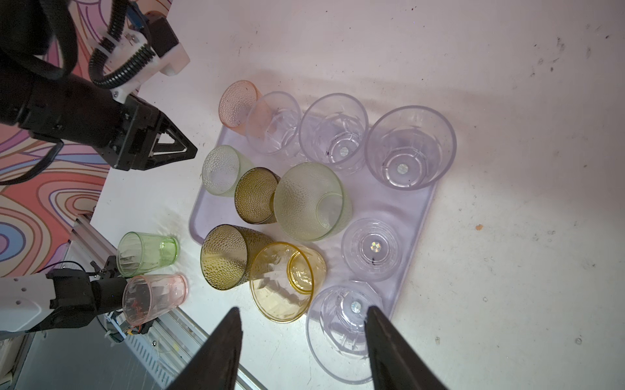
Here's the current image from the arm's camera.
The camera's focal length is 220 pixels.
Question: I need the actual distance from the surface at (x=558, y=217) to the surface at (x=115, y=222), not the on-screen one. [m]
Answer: 0.798

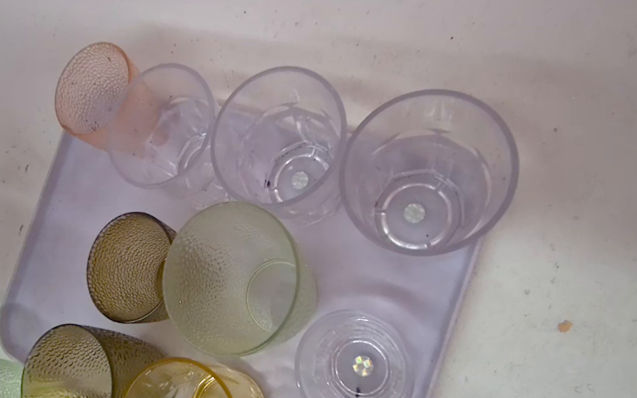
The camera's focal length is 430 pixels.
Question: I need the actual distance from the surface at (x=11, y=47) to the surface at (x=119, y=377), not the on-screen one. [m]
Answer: 0.425

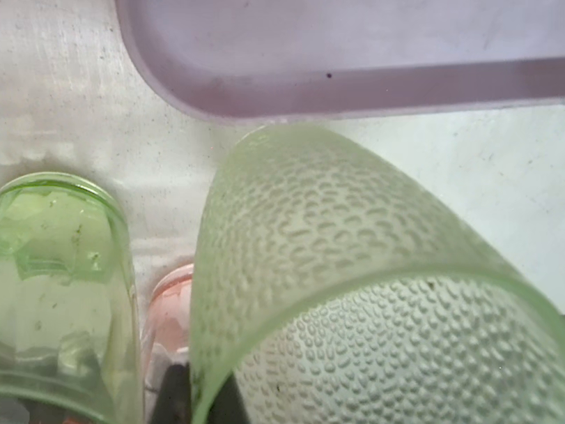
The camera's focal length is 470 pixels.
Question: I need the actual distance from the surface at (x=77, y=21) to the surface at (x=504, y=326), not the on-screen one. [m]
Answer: 0.129

